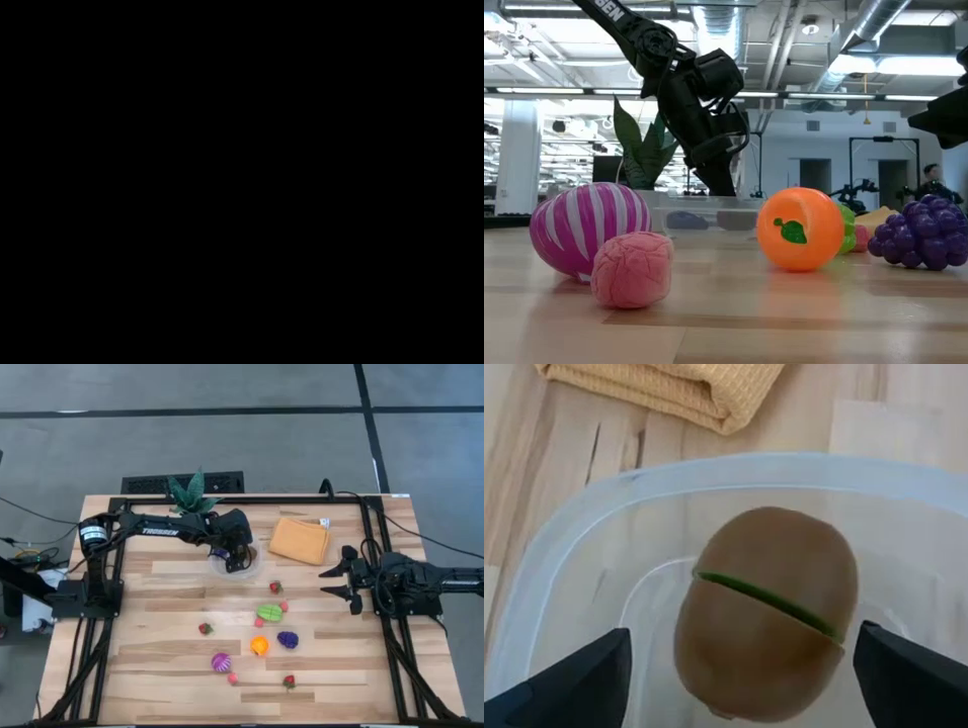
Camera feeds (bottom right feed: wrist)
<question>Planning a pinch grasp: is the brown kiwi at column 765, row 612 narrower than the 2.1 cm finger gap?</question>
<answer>No.</answer>
